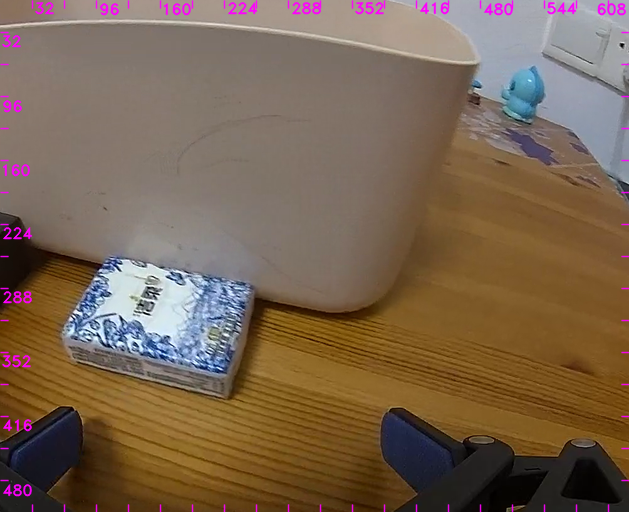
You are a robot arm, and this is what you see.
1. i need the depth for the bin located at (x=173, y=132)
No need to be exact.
6 in
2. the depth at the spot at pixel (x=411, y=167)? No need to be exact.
6 in
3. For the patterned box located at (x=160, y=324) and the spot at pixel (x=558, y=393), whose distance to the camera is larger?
the spot at pixel (x=558, y=393)
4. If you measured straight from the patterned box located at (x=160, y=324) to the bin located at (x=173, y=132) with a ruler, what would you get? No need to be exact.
3 in
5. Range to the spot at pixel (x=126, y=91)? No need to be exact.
5 in
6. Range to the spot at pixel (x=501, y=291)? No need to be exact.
10 in
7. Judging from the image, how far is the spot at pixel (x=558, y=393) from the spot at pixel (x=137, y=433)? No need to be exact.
7 in
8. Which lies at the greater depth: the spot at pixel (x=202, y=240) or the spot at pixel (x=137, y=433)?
the spot at pixel (x=202, y=240)
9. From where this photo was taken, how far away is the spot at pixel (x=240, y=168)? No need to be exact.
6 in
